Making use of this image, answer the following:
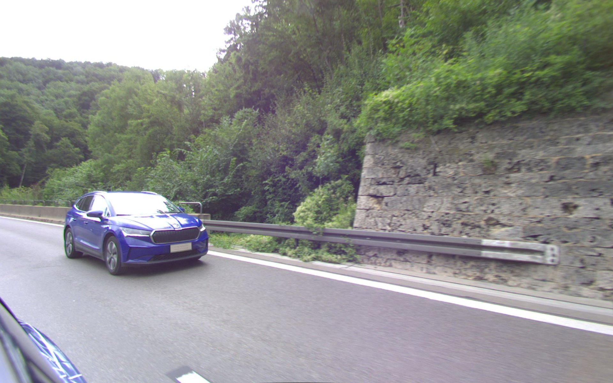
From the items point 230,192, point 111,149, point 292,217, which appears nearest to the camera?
point 292,217

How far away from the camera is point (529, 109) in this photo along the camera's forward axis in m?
5.79

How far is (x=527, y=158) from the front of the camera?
5.58 m

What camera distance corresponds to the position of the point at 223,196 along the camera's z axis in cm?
1473

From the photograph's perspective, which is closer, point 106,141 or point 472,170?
point 472,170

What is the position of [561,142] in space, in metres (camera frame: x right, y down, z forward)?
(4.38, -0.78, 5.39)

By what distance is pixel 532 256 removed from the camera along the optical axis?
492 cm

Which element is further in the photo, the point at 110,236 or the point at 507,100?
the point at 110,236

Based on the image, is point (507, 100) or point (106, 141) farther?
point (106, 141)

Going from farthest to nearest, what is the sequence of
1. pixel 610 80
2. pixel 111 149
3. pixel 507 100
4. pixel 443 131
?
pixel 111 149 → pixel 443 131 → pixel 507 100 → pixel 610 80

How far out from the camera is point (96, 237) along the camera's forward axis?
702 cm

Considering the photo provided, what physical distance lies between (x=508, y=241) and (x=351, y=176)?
18.9ft

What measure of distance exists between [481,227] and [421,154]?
1.96 metres

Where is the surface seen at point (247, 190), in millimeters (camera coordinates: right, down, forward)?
(-2532, 6, 14804)

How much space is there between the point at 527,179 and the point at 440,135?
6.14 ft

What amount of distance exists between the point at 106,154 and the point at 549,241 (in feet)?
136

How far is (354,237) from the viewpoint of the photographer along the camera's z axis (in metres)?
6.94

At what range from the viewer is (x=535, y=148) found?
5.57 metres

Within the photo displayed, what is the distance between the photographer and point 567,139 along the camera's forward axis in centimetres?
531

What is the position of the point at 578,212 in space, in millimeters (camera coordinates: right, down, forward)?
(4235, 335, 4885)

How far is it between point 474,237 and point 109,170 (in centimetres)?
3885

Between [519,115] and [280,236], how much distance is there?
567 cm

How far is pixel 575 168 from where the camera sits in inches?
201
